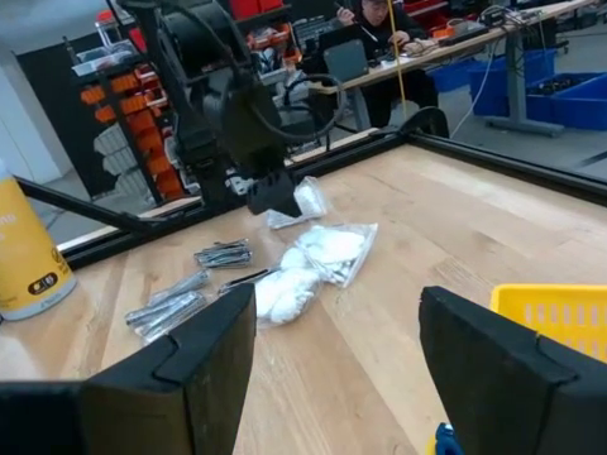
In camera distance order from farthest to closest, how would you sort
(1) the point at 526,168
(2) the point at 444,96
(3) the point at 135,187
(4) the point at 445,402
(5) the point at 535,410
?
(2) the point at 444,96 > (3) the point at 135,187 > (1) the point at 526,168 > (4) the point at 445,402 > (5) the point at 535,410

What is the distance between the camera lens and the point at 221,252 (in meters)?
0.560

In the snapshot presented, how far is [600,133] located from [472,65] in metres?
1.314

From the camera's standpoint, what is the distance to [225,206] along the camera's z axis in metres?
0.716

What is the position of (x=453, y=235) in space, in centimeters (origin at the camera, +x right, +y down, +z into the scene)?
(16.4, 0.9, 45.1)

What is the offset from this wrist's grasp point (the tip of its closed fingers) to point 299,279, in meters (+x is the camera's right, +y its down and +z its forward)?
(-0.013, 0.037, 0.327)

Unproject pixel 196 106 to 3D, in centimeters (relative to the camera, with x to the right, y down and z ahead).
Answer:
(-11.6, -13.1, 44.1)

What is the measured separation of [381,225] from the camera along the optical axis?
20.42 inches

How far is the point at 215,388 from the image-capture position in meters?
0.070

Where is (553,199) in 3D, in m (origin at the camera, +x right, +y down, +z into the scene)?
(0.278, -0.032, 0.458)

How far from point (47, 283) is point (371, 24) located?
236.3cm

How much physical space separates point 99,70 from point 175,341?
2.767 meters

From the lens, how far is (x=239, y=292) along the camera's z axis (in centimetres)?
9.8

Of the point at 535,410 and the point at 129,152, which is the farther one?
the point at 129,152

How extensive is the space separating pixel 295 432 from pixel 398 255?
0.225 m

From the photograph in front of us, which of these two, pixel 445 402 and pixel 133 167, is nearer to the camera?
pixel 445 402

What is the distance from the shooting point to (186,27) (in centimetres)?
40.8

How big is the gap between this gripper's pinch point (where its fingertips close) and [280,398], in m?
0.238

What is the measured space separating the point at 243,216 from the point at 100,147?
227.7 centimetres

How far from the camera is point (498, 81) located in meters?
3.102

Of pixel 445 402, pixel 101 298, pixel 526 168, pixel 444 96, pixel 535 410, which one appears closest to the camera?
pixel 535 410

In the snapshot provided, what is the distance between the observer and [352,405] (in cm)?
29.2

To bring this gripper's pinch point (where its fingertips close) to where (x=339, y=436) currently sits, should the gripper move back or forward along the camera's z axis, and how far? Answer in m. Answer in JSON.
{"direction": "forward", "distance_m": 0.163}

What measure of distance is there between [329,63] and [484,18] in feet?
3.833

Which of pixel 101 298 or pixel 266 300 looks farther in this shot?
pixel 101 298

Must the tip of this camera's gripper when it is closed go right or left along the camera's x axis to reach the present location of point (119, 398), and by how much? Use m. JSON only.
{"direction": "left", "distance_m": 0.027}

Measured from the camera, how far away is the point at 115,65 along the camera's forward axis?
239.6cm
